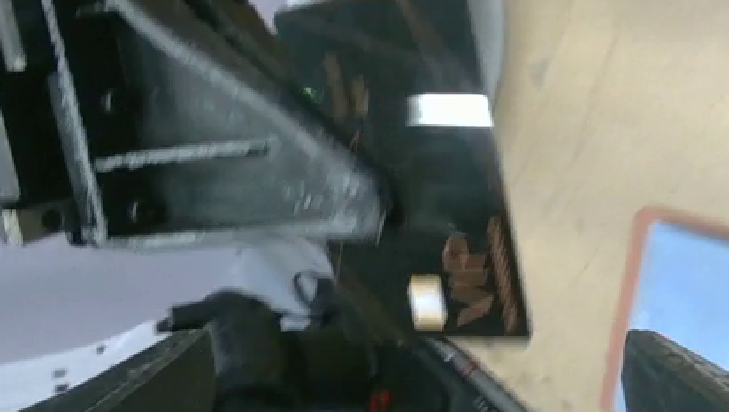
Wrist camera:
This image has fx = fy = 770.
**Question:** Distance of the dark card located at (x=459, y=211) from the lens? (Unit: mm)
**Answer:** about 174mm

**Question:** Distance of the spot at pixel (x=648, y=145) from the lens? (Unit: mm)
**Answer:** about 362mm

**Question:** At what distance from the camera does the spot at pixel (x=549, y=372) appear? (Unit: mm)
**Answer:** about 414mm

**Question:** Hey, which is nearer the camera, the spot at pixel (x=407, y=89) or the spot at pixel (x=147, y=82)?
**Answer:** the spot at pixel (x=407, y=89)

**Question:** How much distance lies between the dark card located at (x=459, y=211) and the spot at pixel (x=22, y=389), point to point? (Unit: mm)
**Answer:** about 378mm

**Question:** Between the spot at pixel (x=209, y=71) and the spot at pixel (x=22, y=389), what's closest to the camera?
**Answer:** the spot at pixel (x=209, y=71)

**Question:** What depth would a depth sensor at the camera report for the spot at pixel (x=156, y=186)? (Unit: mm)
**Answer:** about 212mm

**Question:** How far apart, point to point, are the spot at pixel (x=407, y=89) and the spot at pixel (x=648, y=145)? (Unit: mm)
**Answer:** about 225mm

